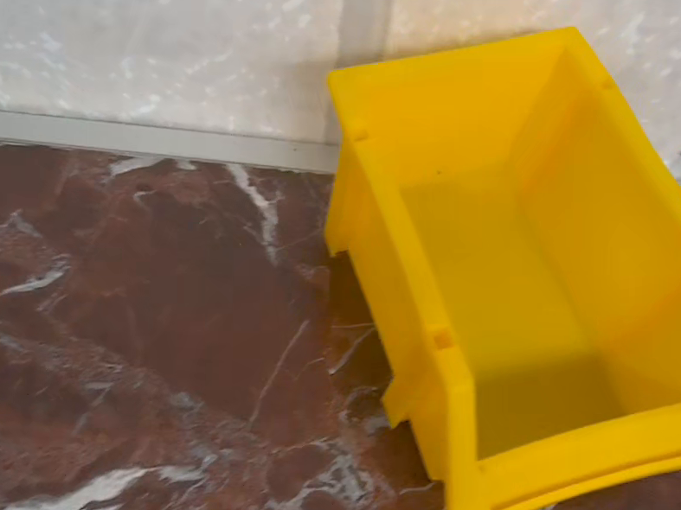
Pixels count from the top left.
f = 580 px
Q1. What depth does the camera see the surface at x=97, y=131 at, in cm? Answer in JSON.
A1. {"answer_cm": 34.2}

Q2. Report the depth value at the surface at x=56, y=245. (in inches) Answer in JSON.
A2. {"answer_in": 11.4}

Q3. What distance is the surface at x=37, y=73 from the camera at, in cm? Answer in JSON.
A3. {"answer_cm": 33.7}

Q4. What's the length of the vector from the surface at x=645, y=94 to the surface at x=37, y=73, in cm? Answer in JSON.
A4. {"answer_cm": 33.8}

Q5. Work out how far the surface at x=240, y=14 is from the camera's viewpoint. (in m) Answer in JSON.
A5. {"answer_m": 0.312}

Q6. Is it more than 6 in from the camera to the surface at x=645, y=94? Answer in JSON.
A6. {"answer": true}

